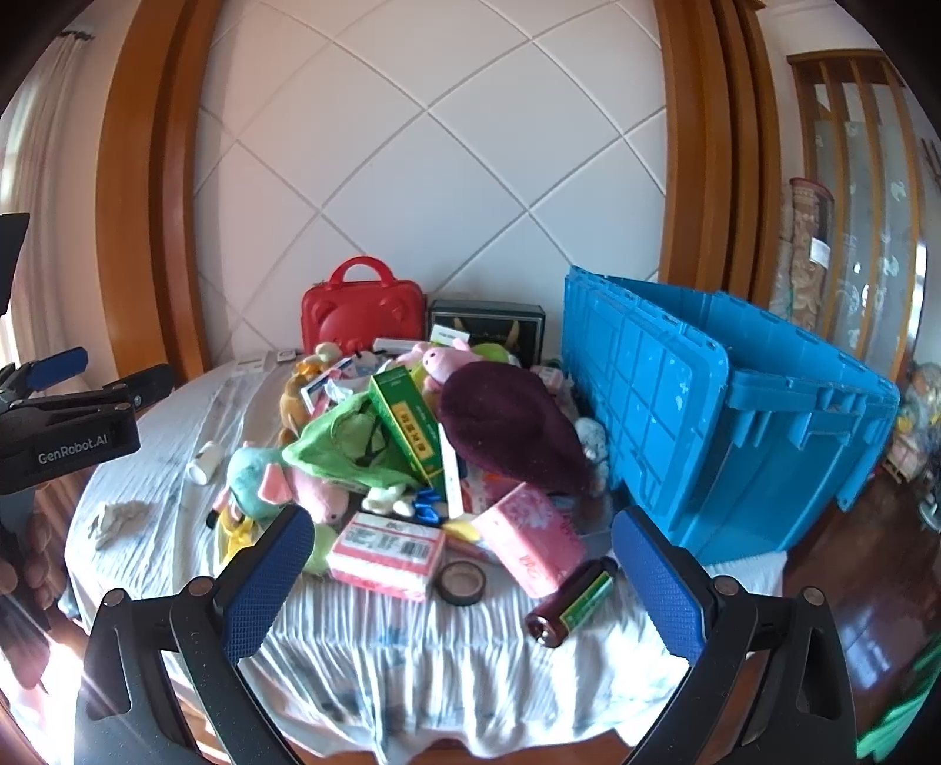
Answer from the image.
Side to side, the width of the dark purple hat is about 192 mm.
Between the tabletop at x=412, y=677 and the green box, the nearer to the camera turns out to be the tabletop.
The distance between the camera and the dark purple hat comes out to 442 mm.
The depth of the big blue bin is 247 mm.
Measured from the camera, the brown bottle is 314 mm away.
